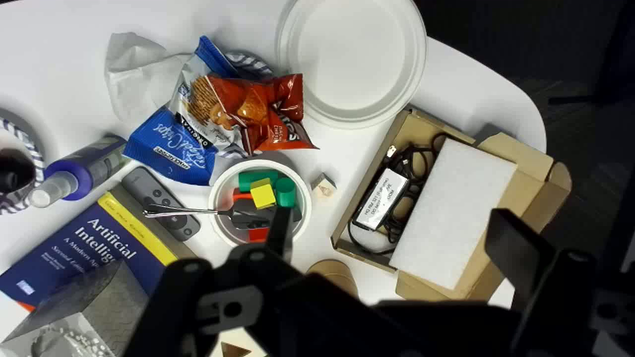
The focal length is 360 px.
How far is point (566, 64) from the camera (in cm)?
135.1
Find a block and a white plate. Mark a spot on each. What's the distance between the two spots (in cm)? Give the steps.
Block: pixel (261, 190), depth: about 53.1 cm
White plate: pixel (351, 41), depth: about 54.0 cm
Difference across the image: about 25.7 cm
Depth difference = 54.0 - 53.1 = 0.9 cm
Total distance = sqrt(difference across the image^2 + depth difference^2) = sqrt(25.7^2 + 0.9^2) = 25.7 cm
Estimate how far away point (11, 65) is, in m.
0.50
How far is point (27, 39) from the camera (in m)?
0.49
